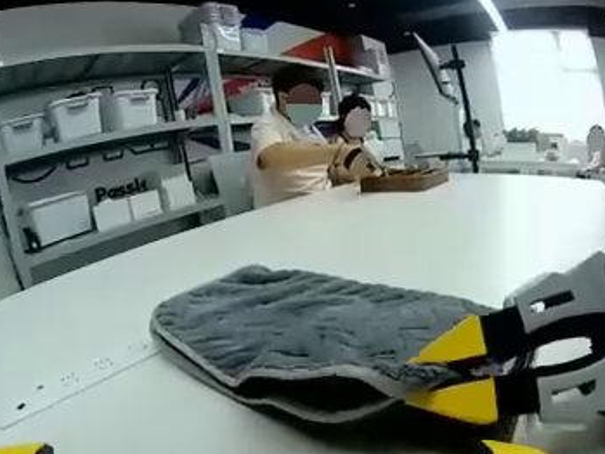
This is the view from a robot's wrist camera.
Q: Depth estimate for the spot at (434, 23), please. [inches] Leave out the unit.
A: 201.7
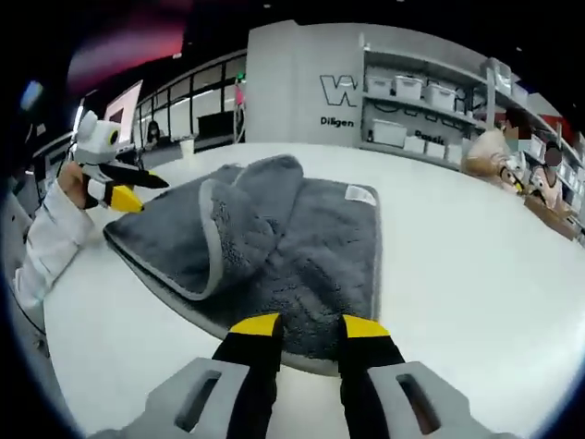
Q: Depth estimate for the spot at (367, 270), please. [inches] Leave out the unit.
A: 6.1
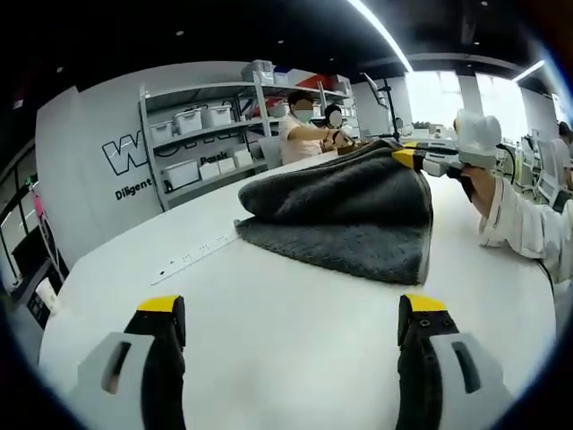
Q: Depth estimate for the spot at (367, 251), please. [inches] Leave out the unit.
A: 9.1
